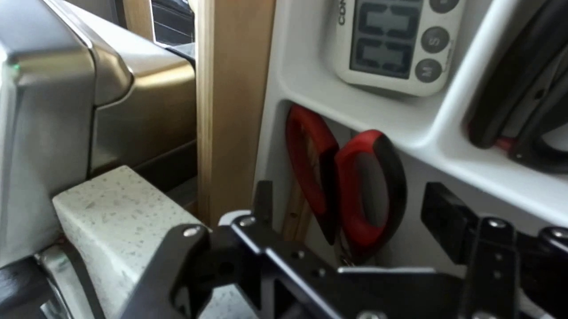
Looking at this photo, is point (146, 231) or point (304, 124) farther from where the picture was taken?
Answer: point (304, 124)
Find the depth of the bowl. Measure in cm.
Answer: bowl not visible
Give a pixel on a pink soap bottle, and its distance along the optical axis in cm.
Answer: no pink soap bottle visible
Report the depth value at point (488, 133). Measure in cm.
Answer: 15.5 centimetres
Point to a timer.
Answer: (385, 44)
